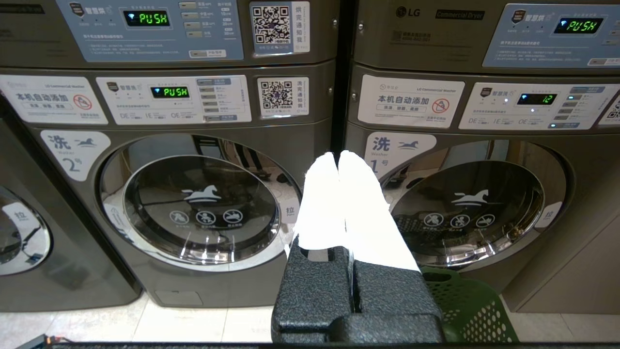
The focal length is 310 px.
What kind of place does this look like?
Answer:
It looks like a laundry room or laundromat with commercial machines.
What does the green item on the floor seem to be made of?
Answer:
Perforated plastic
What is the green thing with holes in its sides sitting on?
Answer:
Floor
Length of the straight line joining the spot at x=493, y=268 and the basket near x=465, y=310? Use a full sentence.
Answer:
The direct distance between the spot at x=493, y=268 and the basket near x=465, y=310 works out to 0.197 m.
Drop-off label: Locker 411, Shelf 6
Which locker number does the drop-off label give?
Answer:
Locker 411
